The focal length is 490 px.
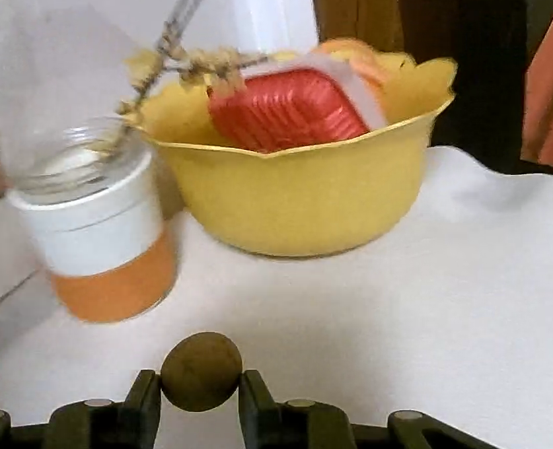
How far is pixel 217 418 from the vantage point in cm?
22.0

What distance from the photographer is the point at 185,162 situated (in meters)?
0.263

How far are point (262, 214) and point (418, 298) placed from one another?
0.102m

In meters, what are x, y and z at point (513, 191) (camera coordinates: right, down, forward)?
(0.188, -0.029, 0.358)

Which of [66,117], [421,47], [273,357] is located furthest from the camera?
[421,47]

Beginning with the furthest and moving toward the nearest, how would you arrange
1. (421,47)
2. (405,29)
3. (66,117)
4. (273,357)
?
1. (421,47)
2. (405,29)
3. (66,117)
4. (273,357)

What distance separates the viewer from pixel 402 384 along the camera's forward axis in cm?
22.7

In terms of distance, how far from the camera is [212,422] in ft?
0.716

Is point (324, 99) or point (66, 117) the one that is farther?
point (66, 117)

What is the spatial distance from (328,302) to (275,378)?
0.062 m

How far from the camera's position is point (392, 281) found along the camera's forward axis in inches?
11.47

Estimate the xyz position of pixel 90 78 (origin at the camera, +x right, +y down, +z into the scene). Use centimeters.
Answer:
(-12.0, -9.9, 30.0)

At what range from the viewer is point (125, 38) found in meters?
0.320

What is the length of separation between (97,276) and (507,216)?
0.279 meters

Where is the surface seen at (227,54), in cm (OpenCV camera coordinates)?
(-2.6, -9.8, 27.3)

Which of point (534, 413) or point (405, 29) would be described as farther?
point (405, 29)

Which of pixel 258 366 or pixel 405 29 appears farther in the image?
pixel 405 29

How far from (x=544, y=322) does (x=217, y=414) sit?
18.5cm

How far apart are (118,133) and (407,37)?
0.892 ft

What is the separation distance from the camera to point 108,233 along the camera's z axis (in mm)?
247

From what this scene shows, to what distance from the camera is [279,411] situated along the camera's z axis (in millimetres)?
106

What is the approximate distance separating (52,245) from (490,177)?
32.8 cm

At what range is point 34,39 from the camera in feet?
0.846
